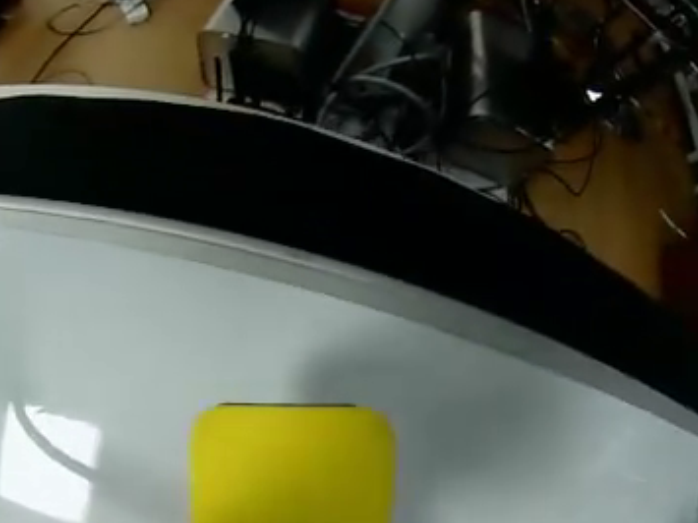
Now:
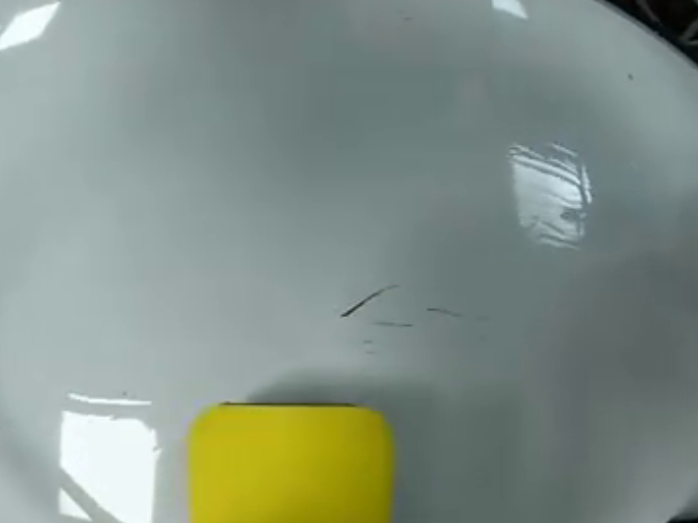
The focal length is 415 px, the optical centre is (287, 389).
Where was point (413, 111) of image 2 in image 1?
out of view
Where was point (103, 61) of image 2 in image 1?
out of view
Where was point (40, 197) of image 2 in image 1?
out of view
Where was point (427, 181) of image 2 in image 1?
out of view
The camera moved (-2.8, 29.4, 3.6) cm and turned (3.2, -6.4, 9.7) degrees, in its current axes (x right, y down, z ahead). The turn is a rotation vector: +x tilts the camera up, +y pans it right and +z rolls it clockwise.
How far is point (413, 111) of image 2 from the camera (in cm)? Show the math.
Same point in image 1: out of view, so can't triangulate
Depth by eye ≈ 13.9 cm
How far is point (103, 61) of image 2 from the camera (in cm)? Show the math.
Same point in image 1: out of view, so can't triangulate
Depth by eye ≈ 14.2 cm
